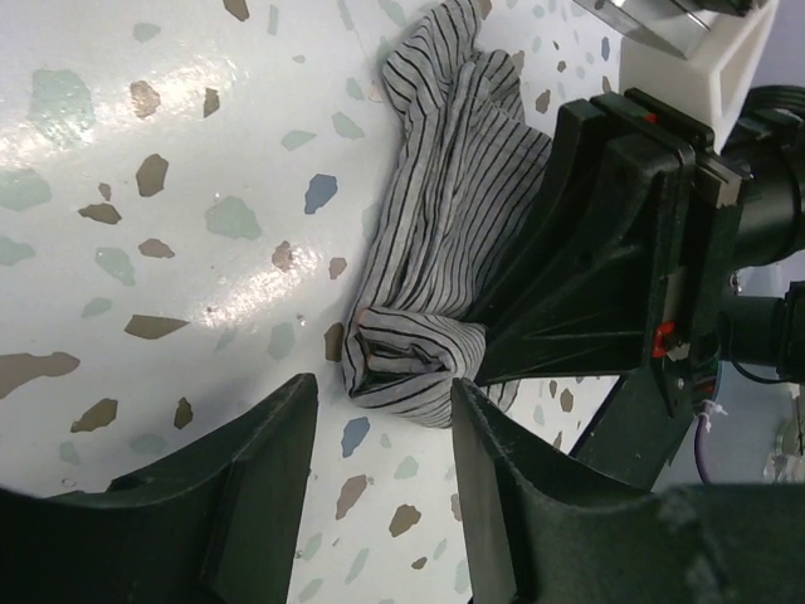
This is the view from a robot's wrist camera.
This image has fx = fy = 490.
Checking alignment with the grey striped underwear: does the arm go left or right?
right
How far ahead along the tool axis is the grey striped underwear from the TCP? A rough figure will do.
roughly 5in
